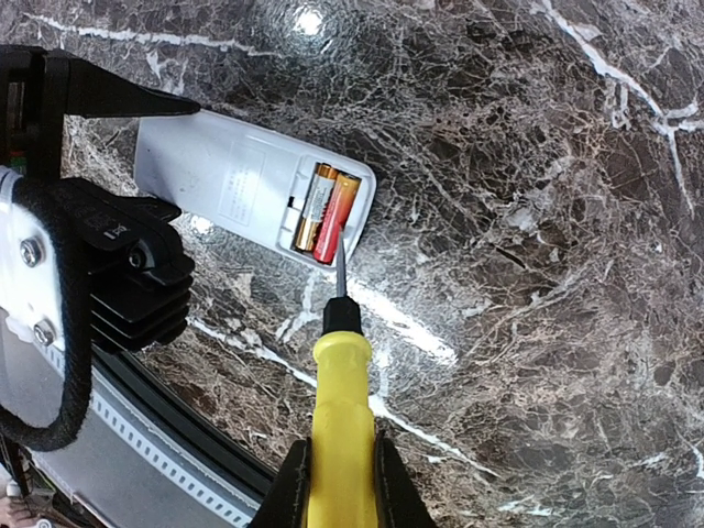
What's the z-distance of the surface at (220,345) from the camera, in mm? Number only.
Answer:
230
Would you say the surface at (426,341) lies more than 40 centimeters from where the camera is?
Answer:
No.
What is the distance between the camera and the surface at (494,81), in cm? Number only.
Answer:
14.4
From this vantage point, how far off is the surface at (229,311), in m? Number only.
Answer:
0.219
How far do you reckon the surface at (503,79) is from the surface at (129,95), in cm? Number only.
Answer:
15.5
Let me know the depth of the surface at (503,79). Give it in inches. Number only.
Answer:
5.6
